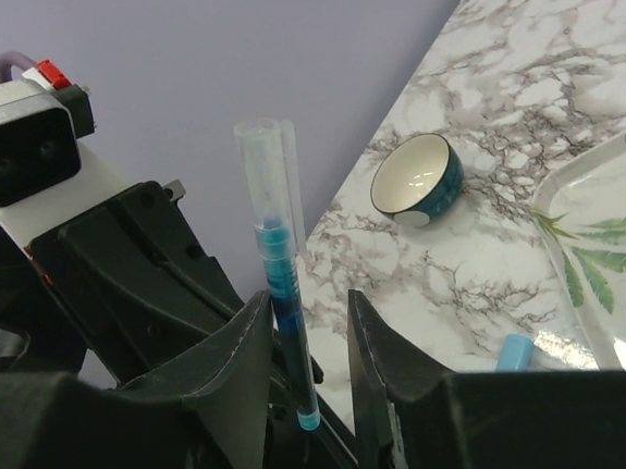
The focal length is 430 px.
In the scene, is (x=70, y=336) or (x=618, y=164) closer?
(x=70, y=336)

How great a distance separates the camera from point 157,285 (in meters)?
0.185

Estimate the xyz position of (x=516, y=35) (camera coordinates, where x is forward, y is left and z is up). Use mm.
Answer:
(587, -284, 278)

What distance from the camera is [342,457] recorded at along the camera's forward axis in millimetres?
448

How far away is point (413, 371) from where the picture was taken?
0.253 feet

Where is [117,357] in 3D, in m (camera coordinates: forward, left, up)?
(0.198, 0.090, -0.057)

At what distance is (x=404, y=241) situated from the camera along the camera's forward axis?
1.805ft

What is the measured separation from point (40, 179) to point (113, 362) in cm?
8.8

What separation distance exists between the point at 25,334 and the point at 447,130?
533 millimetres

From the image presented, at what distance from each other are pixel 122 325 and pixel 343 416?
14.09 inches

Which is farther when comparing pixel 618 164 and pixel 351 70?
pixel 351 70

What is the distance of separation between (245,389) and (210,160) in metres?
0.597

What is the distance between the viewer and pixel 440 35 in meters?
0.732

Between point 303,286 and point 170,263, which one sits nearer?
point 170,263

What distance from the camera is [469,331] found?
0.419m

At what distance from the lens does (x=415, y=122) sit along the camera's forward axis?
0.659 m

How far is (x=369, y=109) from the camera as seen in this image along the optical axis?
2.449 ft

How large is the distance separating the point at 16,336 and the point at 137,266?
0.511 ft

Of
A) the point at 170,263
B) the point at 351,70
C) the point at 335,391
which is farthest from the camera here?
the point at 351,70

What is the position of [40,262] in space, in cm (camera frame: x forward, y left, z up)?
(18.0, 11.3, -1.2)

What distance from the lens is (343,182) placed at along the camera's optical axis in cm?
76.2

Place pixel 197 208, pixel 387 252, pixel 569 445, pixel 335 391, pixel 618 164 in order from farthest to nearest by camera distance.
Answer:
pixel 197 208 > pixel 387 252 > pixel 335 391 > pixel 618 164 > pixel 569 445

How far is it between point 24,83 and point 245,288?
0.574 metres
